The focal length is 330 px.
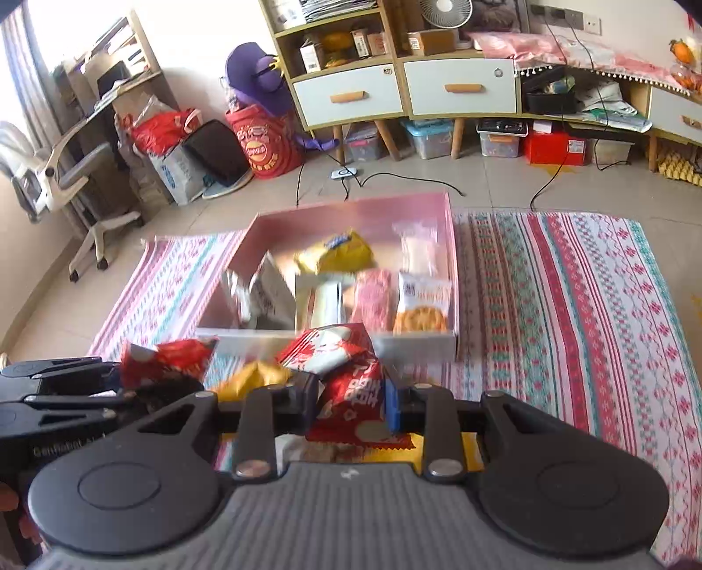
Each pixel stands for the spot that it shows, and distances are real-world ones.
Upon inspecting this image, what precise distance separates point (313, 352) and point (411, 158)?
120.4cm

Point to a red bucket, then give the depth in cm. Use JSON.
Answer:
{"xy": [263, 149], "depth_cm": 124.7}

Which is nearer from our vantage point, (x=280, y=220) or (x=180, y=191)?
(x=280, y=220)

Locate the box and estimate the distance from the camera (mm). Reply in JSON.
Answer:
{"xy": [452, 272], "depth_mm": 291}

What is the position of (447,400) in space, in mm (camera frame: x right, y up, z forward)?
(28, -29, 87)

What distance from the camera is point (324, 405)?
0.12m

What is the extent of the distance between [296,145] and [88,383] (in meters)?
1.35

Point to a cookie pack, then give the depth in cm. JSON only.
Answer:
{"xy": [424, 303], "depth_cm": 27.4}

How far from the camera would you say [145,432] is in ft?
0.21

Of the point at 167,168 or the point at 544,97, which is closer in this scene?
the point at 544,97

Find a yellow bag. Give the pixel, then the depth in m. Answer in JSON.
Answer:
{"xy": [336, 252], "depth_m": 0.349}

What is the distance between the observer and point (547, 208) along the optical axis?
821mm

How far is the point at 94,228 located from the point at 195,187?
66.2 cm

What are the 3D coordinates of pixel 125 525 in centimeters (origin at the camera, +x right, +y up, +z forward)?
(-3.6, -3.7, 3.3)

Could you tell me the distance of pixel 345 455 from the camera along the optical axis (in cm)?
23.0

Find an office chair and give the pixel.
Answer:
(66,176)

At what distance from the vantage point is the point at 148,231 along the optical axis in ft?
4.65

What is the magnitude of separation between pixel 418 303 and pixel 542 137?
1040 mm

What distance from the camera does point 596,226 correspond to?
0.32 metres

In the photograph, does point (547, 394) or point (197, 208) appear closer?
point (547, 394)

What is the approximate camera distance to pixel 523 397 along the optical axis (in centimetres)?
22.6

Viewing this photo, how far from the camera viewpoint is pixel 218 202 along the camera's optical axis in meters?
1.36
